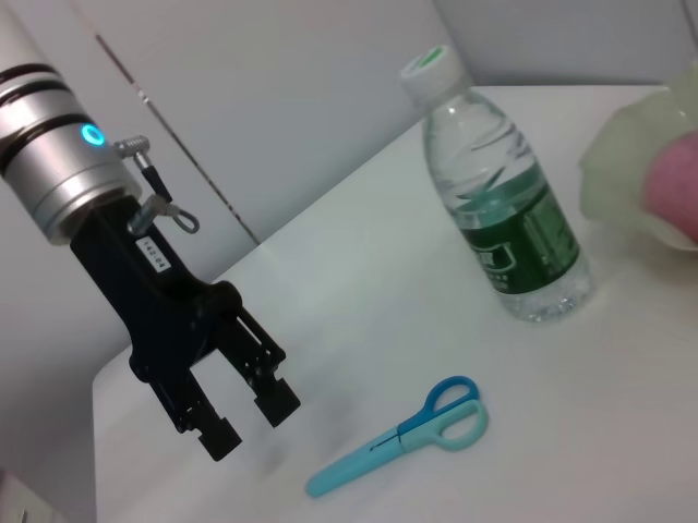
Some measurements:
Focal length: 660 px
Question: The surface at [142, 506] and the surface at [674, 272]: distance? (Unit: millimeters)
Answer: 410

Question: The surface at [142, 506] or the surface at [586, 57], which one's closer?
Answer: surface at [142, 506]

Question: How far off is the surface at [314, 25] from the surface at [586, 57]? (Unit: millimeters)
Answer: 329

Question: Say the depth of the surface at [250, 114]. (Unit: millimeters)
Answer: 813

